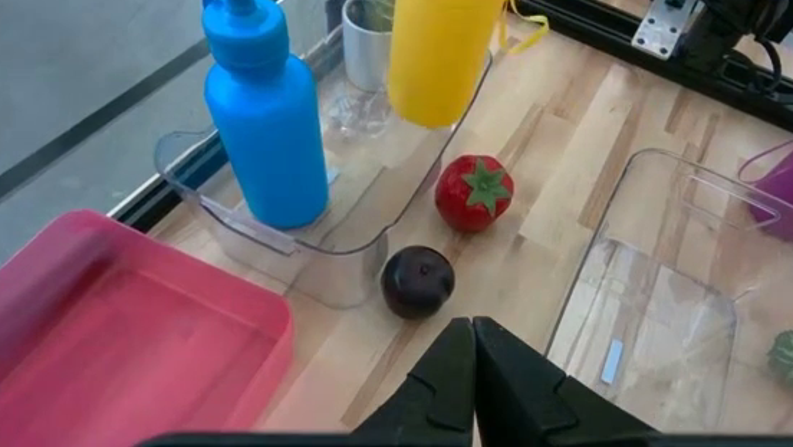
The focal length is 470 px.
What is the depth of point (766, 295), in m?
0.431
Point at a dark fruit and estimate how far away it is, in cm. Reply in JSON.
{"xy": [418, 275], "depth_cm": 34.7}
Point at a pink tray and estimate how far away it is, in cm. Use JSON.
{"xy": [131, 344], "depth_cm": 34.5}
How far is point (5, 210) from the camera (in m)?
1.347
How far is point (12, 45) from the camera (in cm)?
169.0
